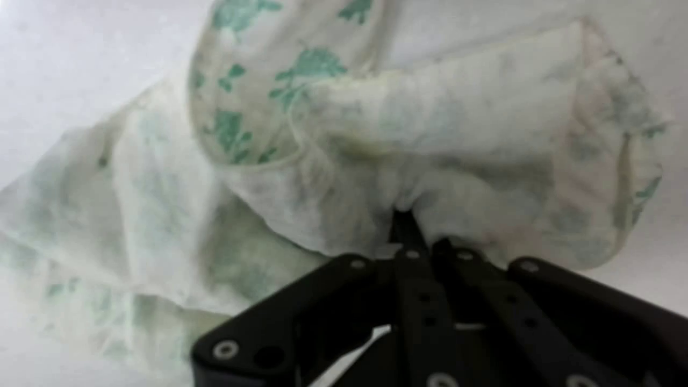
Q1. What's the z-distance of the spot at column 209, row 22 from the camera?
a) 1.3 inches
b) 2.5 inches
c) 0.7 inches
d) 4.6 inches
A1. d

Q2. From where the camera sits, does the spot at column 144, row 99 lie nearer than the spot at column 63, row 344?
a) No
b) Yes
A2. b

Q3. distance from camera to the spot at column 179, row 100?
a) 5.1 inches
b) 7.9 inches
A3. a

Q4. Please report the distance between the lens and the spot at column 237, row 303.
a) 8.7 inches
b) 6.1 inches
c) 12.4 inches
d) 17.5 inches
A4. b

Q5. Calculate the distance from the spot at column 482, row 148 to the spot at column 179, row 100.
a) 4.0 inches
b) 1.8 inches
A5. a

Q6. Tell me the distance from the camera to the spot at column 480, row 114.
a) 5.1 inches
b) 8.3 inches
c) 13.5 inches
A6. a

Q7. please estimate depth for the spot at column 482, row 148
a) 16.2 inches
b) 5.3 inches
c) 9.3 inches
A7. b

